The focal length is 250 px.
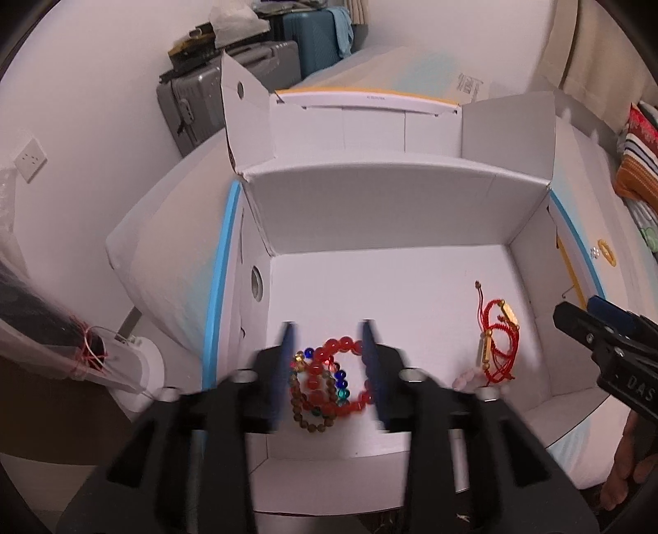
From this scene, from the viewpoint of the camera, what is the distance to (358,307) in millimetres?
257

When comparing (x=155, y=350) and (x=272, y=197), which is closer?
(x=272, y=197)

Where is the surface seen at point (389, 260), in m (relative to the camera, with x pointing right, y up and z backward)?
(0.071, 0.012, -0.283)

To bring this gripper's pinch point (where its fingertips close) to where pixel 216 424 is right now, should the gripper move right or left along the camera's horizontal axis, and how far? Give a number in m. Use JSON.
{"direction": "left", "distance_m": 0.030}

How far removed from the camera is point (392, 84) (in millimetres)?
606

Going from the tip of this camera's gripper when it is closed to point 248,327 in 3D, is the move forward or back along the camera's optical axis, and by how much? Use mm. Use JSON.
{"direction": "forward", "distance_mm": 63}

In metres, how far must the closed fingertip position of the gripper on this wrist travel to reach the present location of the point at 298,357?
0.11

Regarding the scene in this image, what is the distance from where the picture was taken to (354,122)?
14.31 inches

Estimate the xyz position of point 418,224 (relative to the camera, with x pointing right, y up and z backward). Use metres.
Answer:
(0.098, 0.049, -0.256)

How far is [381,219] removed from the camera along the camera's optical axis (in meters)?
0.25

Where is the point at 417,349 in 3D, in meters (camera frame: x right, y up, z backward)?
(0.090, -0.079, -0.232)

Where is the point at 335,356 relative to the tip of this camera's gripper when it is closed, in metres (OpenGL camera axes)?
(0.008, -0.047, -0.098)

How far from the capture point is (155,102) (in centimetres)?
52.3

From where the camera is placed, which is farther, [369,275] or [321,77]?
[321,77]

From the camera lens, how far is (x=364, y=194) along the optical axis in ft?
0.72

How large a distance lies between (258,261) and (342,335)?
11.0 centimetres

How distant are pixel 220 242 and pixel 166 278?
200 mm

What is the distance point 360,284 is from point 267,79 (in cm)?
72.3

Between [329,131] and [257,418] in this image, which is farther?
[329,131]

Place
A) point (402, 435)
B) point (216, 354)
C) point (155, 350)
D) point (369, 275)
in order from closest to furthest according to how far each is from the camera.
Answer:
1. point (216, 354)
2. point (402, 435)
3. point (369, 275)
4. point (155, 350)

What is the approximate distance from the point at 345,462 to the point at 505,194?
31.1cm

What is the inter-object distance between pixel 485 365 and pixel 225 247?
0.843ft

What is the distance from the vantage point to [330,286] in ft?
0.88

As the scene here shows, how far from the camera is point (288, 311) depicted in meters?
0.26

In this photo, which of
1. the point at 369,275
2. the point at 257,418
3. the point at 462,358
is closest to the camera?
the point at 257,418

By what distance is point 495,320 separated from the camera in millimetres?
240

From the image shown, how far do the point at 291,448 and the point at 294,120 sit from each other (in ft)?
1.45
